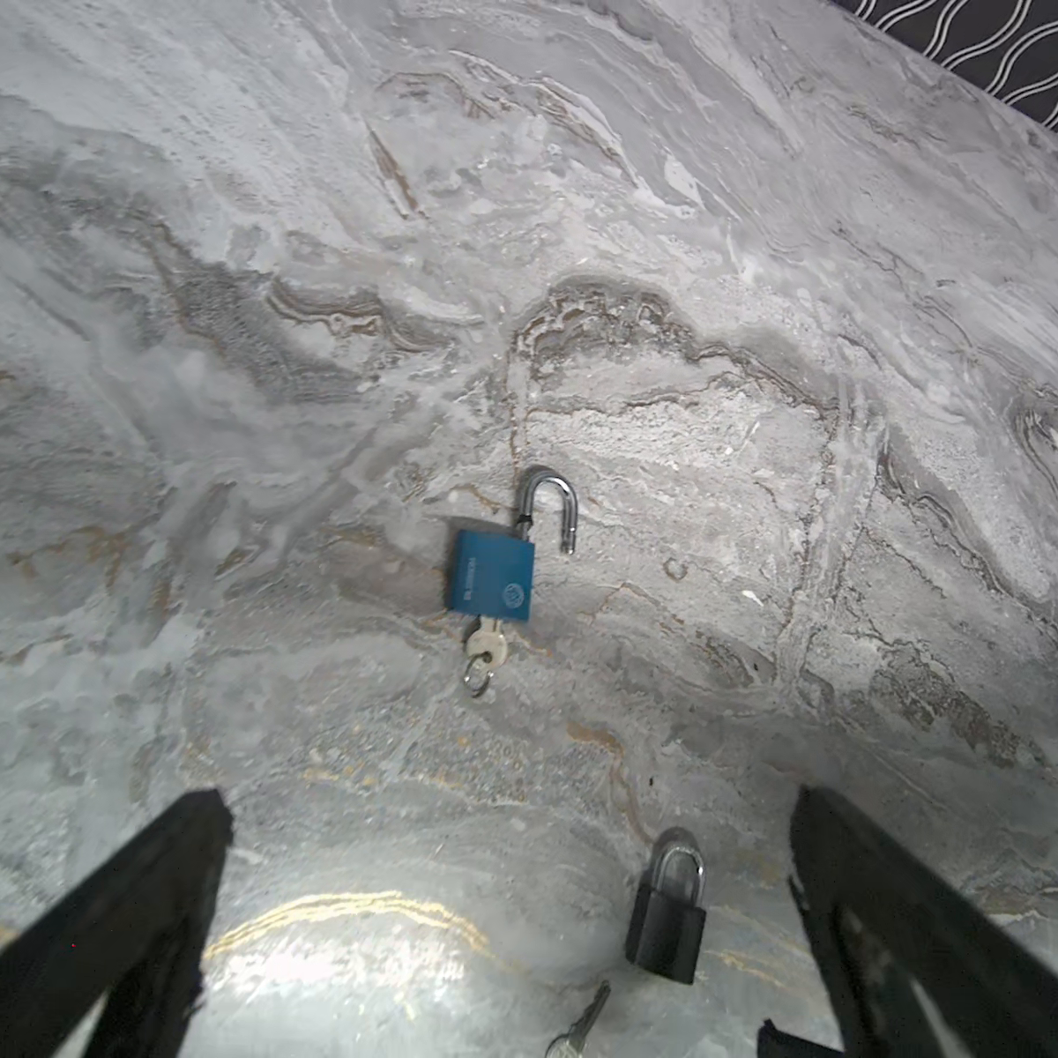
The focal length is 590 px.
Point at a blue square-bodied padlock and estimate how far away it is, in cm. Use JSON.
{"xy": [495, 560], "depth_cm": 26.6}
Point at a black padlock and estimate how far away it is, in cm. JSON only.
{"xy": [665, 931], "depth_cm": 25.8}
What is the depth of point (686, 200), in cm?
37.5
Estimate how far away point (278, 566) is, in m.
0.248
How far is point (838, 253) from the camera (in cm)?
41.4
